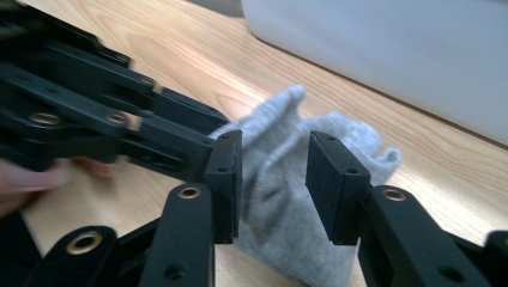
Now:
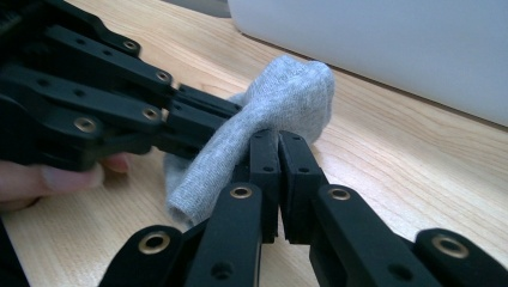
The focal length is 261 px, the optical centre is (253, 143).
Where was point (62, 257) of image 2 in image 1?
hidden
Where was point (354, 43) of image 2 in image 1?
[373, 60]
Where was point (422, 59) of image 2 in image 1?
[442, 83]
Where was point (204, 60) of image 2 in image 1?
[218, 66]
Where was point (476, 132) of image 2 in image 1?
[490, 155]
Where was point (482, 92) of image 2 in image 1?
[501, 119]
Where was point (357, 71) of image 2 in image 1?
[374, 86]
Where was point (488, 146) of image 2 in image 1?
[502, 171]
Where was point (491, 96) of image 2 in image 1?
out of view
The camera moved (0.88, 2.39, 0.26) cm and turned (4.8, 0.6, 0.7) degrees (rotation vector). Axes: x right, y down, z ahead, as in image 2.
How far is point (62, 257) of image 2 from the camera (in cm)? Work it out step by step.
In image 1: hidden, so can't triangulate
Estimated depth ≈ 12.3 cm
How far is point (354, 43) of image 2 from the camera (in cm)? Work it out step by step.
In image 1: (373, 60)
Lens distortion: small
Corrected for the turn = (373, 60) rotated by (-4.8, -0.6, -0.7) degrees = (366, 82)
Disparity in y = 82 - 43 = 39 px
Pixels from centre = 82 - 143 = -61 px
Depth = (focal length * move down - pixels from centre * move ahead) / disparity = (261 * 2.39 - (-61) * 0.26) / 39 = (623.79 - (-15.86)) / 39 = 639.65 / 39 = 16.4 cm
